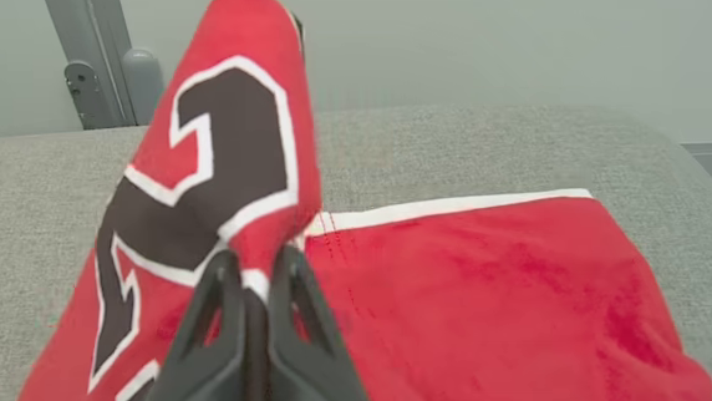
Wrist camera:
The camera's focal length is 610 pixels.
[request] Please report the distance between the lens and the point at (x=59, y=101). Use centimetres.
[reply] about 66.7cm
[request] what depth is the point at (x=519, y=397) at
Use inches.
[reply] about 9.5in
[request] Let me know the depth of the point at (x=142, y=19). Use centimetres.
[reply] about 61.6cm
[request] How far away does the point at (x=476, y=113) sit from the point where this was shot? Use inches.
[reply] about 17.7in
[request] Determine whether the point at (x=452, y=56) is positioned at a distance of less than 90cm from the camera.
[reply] yes
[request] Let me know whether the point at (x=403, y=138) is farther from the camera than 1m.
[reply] no
